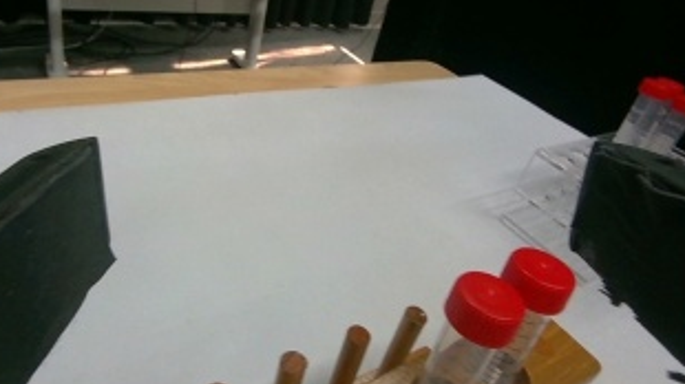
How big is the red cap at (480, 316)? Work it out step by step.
Real span ≈ 2.1 cm
Endpoints: (469, 339), (500, 278)
Apparent span = √((500 - 469)² + (339 - 278)²) = 68 px
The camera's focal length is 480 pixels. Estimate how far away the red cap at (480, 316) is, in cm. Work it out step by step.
Depth = focal length × real span / apparent span = 480 × 2.1 / 68 = 14.8 cm
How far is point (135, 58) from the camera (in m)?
1.941
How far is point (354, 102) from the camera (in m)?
0.543
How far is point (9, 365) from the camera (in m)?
0.060
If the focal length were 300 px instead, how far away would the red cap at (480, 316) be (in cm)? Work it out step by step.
Depth = focal length × real span / apparent span = 300 × 2.1 / 68 = 9.3 cm
